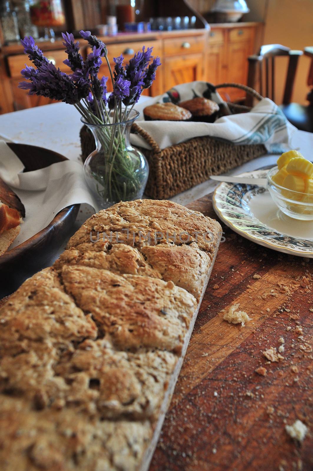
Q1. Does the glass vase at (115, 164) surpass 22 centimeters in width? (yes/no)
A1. No

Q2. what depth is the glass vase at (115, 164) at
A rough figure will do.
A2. 69 centimeters

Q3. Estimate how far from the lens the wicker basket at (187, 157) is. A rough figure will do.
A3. 81 centimeters

